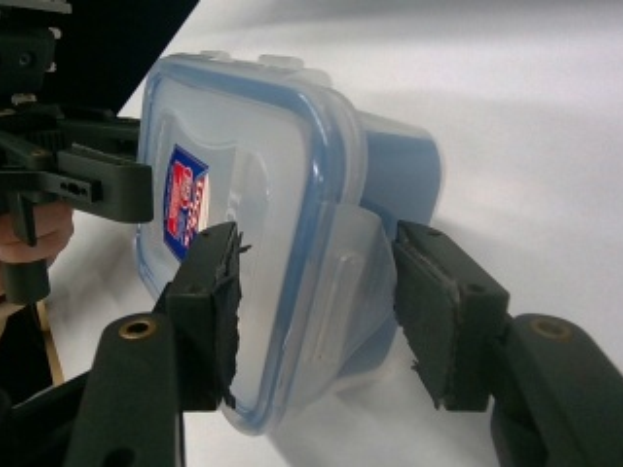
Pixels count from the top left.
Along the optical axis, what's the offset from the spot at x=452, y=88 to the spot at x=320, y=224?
Depth difference is -9.3 centimeters.

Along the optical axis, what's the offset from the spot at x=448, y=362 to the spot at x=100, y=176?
Depth difference is 8.7 centimeters.

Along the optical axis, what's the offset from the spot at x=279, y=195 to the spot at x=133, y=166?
Depth difference is 6.6 centimeters.

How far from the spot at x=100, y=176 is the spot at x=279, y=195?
About 10.5 centimeters, straight-line.

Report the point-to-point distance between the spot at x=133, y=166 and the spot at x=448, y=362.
13.2 centimeters or so.

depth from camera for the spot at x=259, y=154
Depth: 9.7 centimeters.

